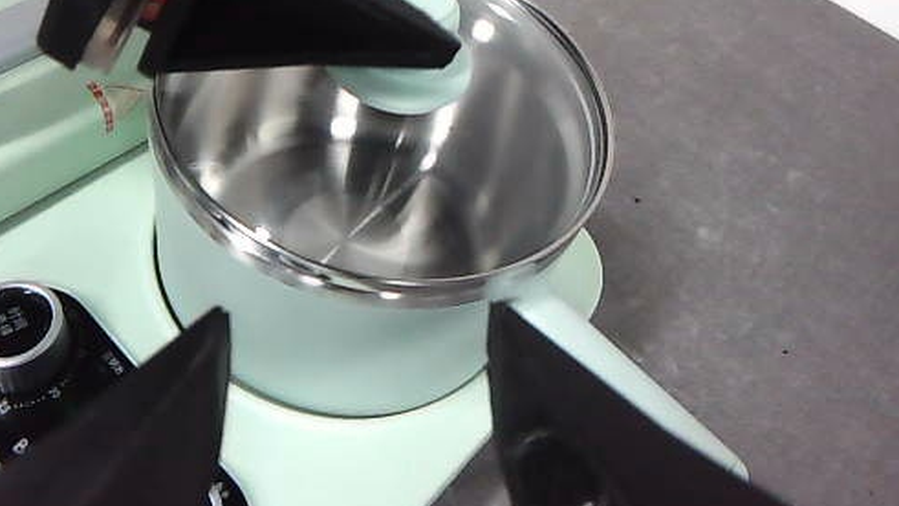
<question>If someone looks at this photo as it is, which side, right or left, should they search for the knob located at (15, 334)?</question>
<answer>left</answer>
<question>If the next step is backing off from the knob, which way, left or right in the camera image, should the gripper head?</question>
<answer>right</answer>
